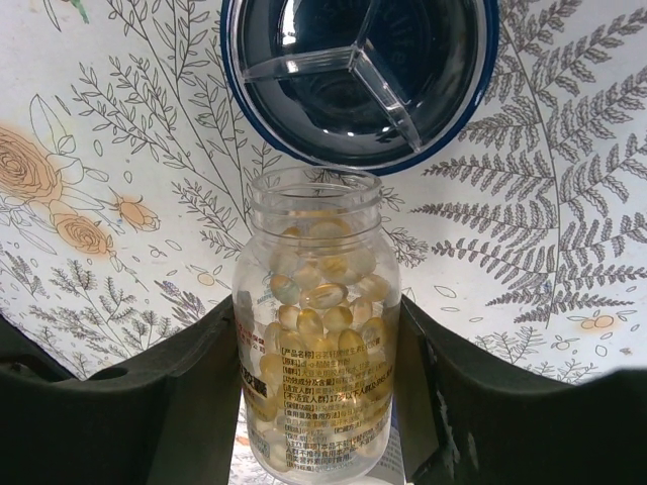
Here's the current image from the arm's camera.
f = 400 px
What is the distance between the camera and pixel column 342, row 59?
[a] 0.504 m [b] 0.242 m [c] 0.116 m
[c] 0.116 m
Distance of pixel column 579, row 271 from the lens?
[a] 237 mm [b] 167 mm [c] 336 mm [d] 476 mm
[b] 167 mm
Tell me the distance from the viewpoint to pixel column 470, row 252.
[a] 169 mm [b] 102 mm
[a] 169 mm
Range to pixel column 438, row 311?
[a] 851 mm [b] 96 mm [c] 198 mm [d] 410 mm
[c] 198 mm
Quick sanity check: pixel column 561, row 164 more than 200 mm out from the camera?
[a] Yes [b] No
[b] No
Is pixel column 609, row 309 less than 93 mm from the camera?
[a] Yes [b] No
[b] No
